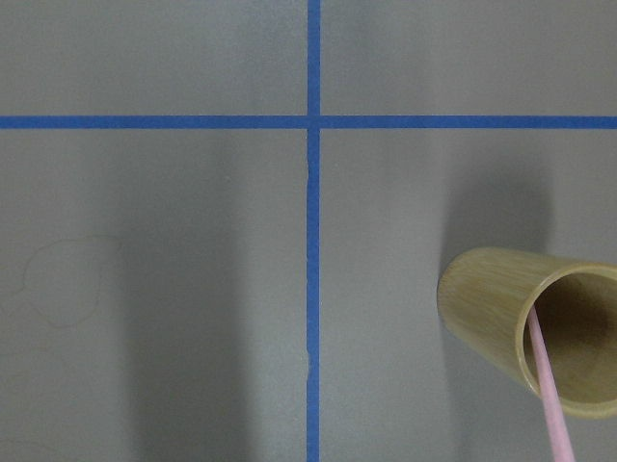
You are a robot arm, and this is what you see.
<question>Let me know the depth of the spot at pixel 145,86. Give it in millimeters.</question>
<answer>345 millimeters, roughly.</answer>
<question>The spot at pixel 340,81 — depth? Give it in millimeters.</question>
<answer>I'd say 348 millimeters.</answer>
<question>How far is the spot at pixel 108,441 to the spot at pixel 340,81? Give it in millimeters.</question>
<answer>Roughly 339 millimeters.</answer>
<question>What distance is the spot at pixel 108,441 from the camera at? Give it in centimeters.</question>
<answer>Looks like 35.4 centimeters.</answer>
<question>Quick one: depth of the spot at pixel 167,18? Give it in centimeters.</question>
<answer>Its depth is about 34.4 centimeters.</answer>
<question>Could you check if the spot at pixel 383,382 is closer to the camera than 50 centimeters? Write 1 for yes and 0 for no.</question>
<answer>1</answer>
